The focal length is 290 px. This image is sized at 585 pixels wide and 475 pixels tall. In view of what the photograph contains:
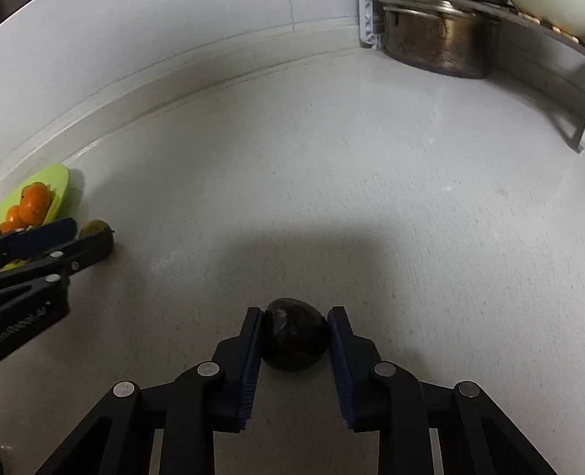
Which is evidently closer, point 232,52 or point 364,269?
point 364,269

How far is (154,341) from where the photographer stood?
0.13m

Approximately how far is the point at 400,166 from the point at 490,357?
145 millimetres

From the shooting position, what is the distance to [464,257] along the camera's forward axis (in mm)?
142

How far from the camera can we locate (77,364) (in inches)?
4.85

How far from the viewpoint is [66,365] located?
12.2cm

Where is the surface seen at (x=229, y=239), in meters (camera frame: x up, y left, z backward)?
(-0.001, 0.038, -0.171)

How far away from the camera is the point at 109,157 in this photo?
27.1 cm

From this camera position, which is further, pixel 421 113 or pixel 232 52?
pixel 232 52

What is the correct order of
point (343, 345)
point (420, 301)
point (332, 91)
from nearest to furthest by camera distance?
point (343, 345), point (420, 301), point (332, 91)

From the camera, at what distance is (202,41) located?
12.40 inches

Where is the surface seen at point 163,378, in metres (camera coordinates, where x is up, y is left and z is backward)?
(-0.070, 0.064, -0.119)

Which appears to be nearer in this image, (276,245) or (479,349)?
(479,349)

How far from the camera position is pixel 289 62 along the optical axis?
1.265 ft

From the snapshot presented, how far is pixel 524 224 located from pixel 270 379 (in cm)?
18.8

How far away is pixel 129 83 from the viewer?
0.975 ft

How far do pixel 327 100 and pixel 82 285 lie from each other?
28.5 centimetres

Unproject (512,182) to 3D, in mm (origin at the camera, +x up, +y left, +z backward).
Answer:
(45, -176, -176)

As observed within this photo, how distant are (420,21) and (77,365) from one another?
1.638 ft

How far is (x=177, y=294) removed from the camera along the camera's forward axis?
0.490 ft

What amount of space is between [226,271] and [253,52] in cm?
34.8

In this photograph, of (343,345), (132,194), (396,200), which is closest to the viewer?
(343,345)

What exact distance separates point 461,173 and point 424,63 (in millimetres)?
254
